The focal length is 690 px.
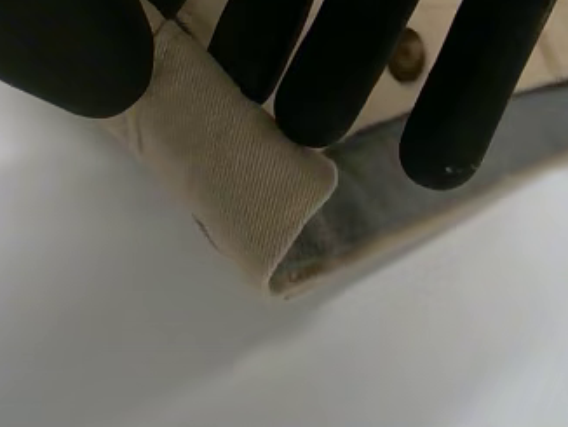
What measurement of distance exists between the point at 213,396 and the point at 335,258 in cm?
7.3

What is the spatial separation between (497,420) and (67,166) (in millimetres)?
203

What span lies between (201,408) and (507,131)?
0.185 metres

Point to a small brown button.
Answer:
[406, 58]

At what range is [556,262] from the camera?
12.57 inches

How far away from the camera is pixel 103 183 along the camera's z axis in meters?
0.264

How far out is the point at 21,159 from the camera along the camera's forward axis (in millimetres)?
256

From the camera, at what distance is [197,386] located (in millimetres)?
262

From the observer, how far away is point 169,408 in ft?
0.842

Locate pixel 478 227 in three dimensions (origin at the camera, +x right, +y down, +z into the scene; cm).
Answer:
(8.5, 0.6, 31.1)

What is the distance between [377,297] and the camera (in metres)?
0.290

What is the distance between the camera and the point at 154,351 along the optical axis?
0.847ft

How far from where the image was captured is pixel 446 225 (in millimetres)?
306

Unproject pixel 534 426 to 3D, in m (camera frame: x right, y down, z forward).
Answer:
(0.103, 0.088, 0.301)

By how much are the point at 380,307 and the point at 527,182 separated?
95 mm
